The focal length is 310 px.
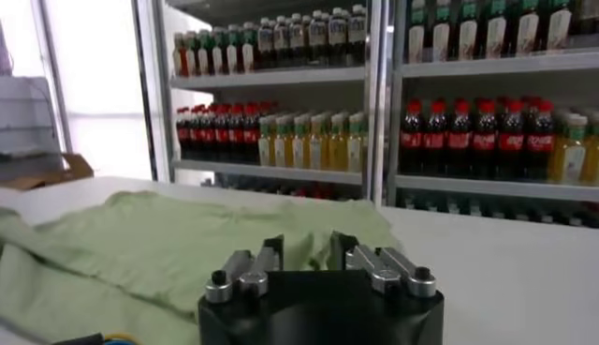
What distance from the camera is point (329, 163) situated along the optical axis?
1.151 meters

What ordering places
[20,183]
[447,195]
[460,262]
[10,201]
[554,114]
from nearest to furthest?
[460,262] < [10,201] < [554,114] < [447,195] < [20,183]

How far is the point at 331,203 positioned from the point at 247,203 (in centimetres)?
16.1

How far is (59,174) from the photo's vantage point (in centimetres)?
254.1

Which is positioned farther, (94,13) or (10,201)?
(94,13)

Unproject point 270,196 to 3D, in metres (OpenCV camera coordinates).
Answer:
(-0.064, 0.041, 0.627)

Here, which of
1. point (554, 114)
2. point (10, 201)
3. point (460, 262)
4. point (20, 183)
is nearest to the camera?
point (460, 262)

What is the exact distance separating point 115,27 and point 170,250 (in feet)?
8.239

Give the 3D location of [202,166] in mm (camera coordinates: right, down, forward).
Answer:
(-436, -43, 1348)

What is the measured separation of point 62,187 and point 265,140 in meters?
0.670

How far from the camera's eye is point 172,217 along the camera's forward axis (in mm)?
528

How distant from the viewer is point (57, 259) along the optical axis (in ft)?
1.221

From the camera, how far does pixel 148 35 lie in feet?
7.043

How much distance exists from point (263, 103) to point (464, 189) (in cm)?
85.1

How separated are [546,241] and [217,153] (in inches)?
46.51

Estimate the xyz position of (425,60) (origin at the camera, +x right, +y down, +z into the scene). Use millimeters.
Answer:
(396, -373, 997)

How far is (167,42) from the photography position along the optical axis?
210.6 cm

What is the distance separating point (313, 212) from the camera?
515mm

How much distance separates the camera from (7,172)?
98.07 inches

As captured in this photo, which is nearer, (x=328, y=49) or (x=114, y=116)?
(x=328, y=49)

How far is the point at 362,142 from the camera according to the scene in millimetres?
1085

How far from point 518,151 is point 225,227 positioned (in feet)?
2.881

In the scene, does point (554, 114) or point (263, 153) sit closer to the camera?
point (554, 114)
